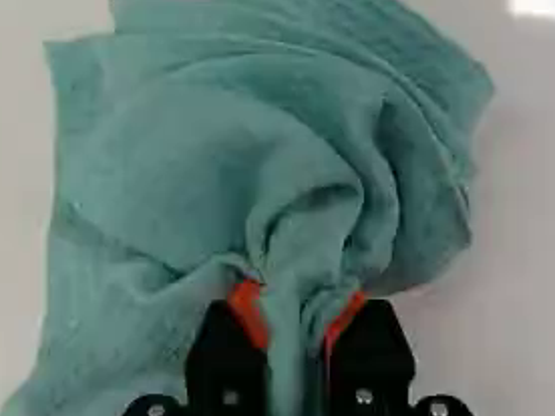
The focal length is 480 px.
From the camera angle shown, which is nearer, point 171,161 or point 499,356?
point 171,161

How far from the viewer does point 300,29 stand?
0.16 m

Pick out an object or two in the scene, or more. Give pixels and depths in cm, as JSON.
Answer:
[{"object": "towel", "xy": [218, 177], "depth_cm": 15.2}]

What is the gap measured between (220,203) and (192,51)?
5.5 cm

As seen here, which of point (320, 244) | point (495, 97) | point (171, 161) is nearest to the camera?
point (320, 244)

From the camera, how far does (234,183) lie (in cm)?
15.0

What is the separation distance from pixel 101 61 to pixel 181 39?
0.107ft

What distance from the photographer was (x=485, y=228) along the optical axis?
200 millimetres

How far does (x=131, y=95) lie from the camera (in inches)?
6.49

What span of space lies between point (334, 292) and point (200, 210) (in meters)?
0.05

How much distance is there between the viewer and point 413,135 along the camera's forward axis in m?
0.15

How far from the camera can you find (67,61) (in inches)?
7.14

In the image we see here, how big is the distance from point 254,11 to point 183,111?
0.04 metres

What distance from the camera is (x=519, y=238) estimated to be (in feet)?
0.65

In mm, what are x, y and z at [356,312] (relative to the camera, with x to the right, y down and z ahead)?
(21, 28, 126)

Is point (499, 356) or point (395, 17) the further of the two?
point (499, 356)

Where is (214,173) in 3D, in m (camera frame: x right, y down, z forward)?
(-0.020, -0.011, 0.152)

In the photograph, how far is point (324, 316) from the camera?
121mm
